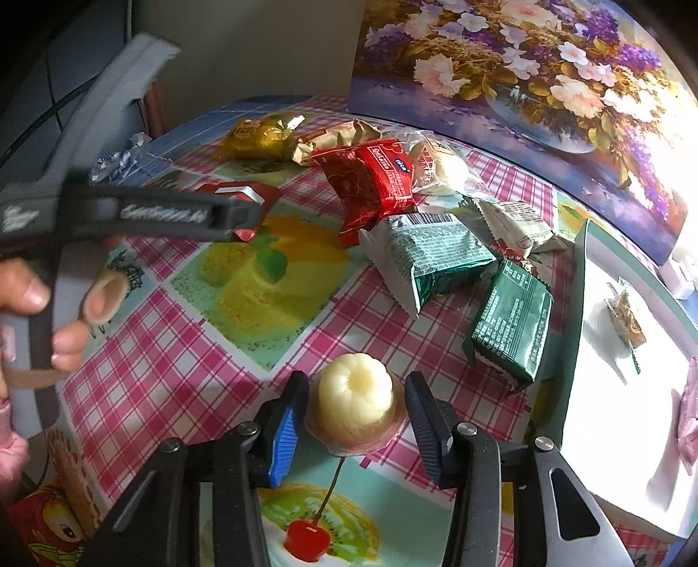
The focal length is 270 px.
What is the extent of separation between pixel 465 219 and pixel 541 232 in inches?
2.61

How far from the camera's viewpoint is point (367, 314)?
151 mm

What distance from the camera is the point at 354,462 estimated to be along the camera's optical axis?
0.351 ft

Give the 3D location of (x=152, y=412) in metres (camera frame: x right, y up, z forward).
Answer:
(-0.114, -0.060, 0.113)

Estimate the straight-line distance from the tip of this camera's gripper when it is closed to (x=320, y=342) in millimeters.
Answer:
28

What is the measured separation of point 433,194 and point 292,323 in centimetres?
16.4

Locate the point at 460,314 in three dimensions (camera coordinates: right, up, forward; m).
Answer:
(0.064, -0.004, 0.151)

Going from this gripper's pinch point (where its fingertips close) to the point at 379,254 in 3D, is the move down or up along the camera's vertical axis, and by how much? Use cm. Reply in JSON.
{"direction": "up", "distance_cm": 6.9}

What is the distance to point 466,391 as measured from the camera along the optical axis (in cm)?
12.5

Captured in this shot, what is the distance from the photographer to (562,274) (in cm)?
17.2

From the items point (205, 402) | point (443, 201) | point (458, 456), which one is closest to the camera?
point (458, 456)

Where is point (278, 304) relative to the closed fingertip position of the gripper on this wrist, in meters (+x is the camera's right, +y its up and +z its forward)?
(-0.045, 0.038, 0.026)

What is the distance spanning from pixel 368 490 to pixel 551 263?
0.698 ft

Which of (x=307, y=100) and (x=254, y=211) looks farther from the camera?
(x=307, y=100)

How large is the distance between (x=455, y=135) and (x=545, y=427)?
14.97 inches

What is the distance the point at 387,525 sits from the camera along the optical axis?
8.9 cm

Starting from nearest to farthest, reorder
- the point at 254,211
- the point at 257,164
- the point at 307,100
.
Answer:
the point at 254,211 < the point at 257,164 < the point at 307,100

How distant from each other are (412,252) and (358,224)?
5.2 centimetres

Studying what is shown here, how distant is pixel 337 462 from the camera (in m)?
0.107

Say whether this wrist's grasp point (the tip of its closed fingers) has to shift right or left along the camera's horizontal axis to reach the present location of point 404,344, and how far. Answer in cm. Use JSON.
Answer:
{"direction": "right", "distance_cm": 2.6}

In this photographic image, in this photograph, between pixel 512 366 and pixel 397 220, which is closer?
pixel 512 366

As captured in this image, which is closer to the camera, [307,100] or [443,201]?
[443,201]

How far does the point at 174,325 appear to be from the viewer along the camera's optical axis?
0.477ft

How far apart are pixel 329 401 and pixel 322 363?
0.130 ft

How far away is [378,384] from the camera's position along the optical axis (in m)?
0.098

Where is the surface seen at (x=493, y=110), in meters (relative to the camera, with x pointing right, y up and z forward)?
(0.193, 0.271, 0.258)

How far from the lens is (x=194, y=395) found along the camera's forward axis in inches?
4.77
